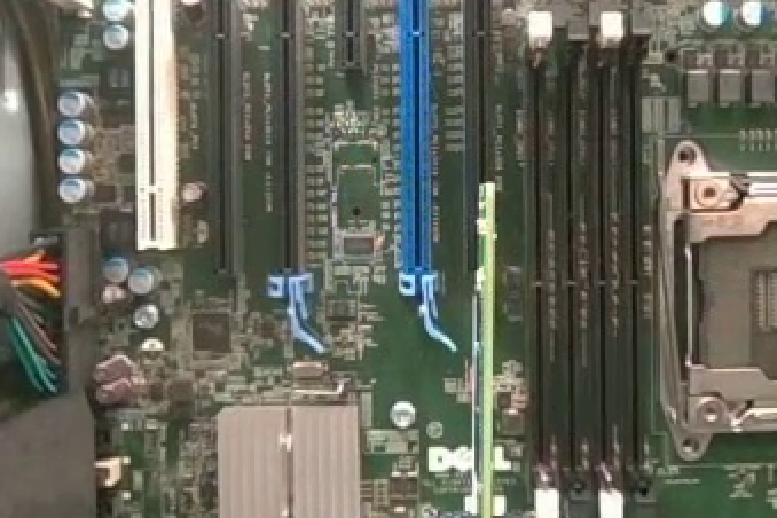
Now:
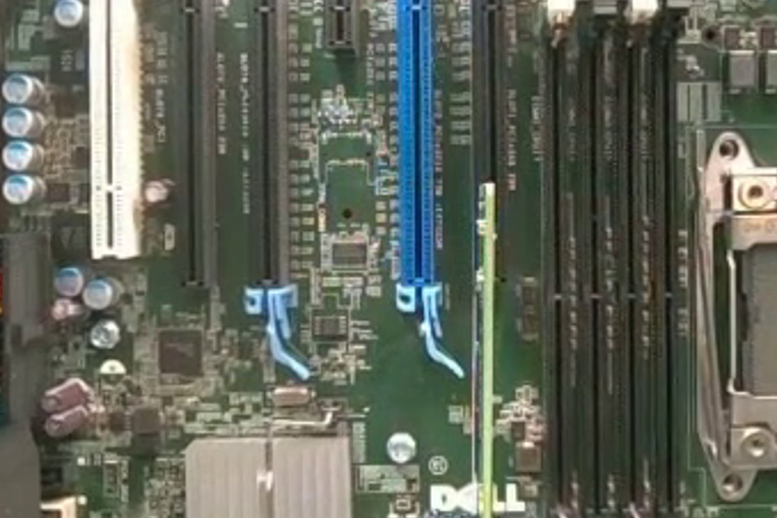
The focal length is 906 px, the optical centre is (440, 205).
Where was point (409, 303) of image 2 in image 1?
[409, 289]
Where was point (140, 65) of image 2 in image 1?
[177, 82]
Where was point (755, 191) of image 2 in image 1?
[709, 192]
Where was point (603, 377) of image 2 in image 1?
[578, 352]
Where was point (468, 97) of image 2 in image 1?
[461, 110]
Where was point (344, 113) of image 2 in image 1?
[354, 124]
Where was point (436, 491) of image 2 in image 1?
[433, 452]
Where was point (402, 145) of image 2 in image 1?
[404, 152]
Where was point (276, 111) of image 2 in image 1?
[294, 122]
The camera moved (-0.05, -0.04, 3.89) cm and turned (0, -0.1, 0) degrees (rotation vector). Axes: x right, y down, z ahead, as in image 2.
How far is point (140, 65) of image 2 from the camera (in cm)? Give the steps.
Same point in image 1: (177, 82)
Lens distortion: small
With the camera's turn undone = (177, 82) rotated by (0, 0.1, 0) degrees = (179, 82)
Disparity in x = 179 - 140 = 39 px
Pixels from centre = 179 - 440 = -261 px
Depth = (focal length · move right - pixels from centre · move ahead) / disparity = (906 · (-0.05) - (-261) · 3.89) / 39 = (-45.3 - (-1015.29)) / 39 = 969.99 / 39 = 24.9 cm
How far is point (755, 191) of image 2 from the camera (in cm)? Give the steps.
Same point in image 1: (709, 192)
Lens distortion: small
With the camera's turn undone = (709, 192) rotated by (0, 0.1, 0) degrees = (711, 192)
Disparity in x = 711 - 755 = -44 px
Pixels from centre = 711 - 440 = 271 px
Depth = (focal length · move right - pixels from centre · move ahead) / disparity = (906 · (-0.05) - 271 · 3.89) / (-44) = (-45.3 - 1054.19) / (-44) = -1099.49 / (-44) = 25.0 cm
